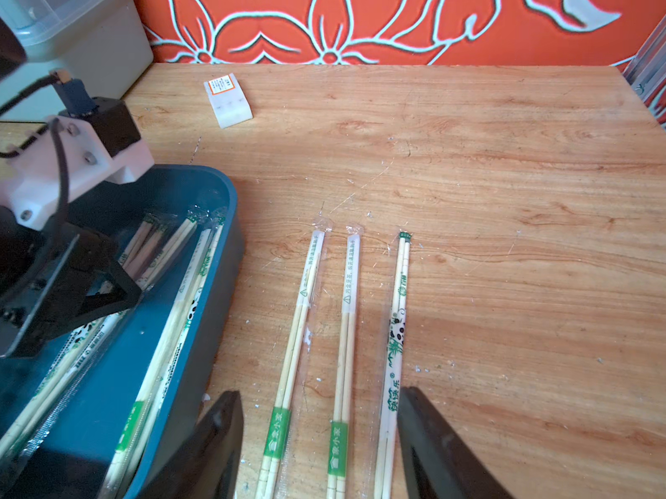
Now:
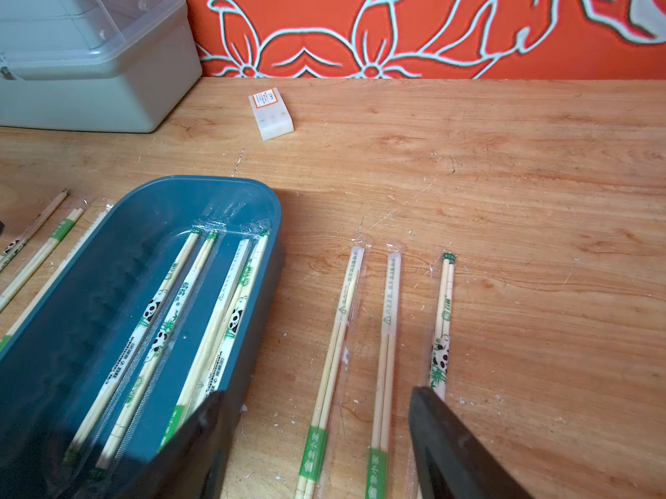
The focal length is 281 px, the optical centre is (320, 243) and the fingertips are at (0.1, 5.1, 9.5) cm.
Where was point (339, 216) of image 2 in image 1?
[300, 202]
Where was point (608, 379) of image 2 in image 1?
[544, 337]
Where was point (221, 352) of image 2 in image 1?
[180, 344]
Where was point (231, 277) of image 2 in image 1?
[193, 268]
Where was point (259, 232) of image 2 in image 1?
[218, 221]
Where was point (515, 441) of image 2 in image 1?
[465, 400]
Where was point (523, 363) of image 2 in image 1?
[472, 330]
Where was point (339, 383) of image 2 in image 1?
[301, 363]
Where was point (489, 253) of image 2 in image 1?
[442, 230]
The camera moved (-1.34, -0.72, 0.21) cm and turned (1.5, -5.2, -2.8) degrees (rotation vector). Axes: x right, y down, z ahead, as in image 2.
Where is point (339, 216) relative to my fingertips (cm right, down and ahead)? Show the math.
Match in image 1: (300, 202)
Lens distortion: small
Without the rotation = (300, 202) rotated by (-1.5, 5.2, 2.8) degrees = (327, 209)
Parallax in x = 327 - 339 = -12 px
Pixels from centre = 327 - 320 = 7 px
Depth = (focal length · move right - pixels from centre · move ahead) / parallax = (281 · (-1.34) - 7 · 0.21) / (-12) = (-376.54 - 1.47) / (-12) = -378.01 / (-12) = 31.5 cm
Right of the camera ≈ 2.1 cm
Down from the camera ≈ -2.8 cm
Offset = (right, down, depth) - fingertips = (2.1, -2.8, 31.5) - (0.1, 5.1, 9.5) = (2.0, -7.9, 22.0) cm
If I closed now, would that point be between the fingertips? no
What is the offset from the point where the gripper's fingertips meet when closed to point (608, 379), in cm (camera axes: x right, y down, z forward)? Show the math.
Match in image 1: (544, 337)
Lens distortion: small
Without the rotation = (544, 337) rotated by (-1.5, 5.2, 2.8) degrees = (586, 366)
Parallax in x = 586 - 608 = -22 px
Pixels from centre = 586 - 320 = 266 px
Depth = (focal length · move right - pixels from centre · move ahead) / parallax = (281 · (-1.34) - 266 · 0.21) / (-22) = (-376.54 - 55.86) / (-22) = -432.4 / (-22) = 19.7 cm
Right of the camera ≈ 20.3 cm
Down from the camera ≈ 8.9 cm
Offset = (right, down, depth) - fingertips = (20.3, 8.9, 19.7) - (0.1, 5.1, 9.5) = (20.2, 3.8, 10.2) cm
If I closed now, would that point be between the fingertips? no
